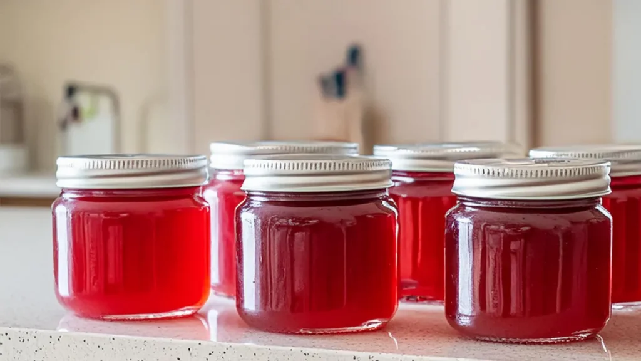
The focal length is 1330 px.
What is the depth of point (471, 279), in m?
0.620
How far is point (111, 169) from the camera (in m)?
0.675
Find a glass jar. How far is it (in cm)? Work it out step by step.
Location: (528, 250)
Opposite edges: (521, 342), (537, 158)
Size in the image = sqrt((537 - 521)^2 + (342 - 158)^2) = 185 px
Real size ≈ 8.5 cm
Depth = focal length * real size / size in the image = 1330 * 8.5 / 185 = 61.1 cm
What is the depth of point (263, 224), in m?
0.636
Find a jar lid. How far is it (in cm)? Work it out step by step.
Location: (531, 178)
Opposite edges: (454, 178), (608, 178)
Size in the image = 608 - 454 = 154 px
Real size ≈ 7.1 cm
Depth = focal length * real size / size in the image = 1330 * 7.1 / 154 = 61.3 cm
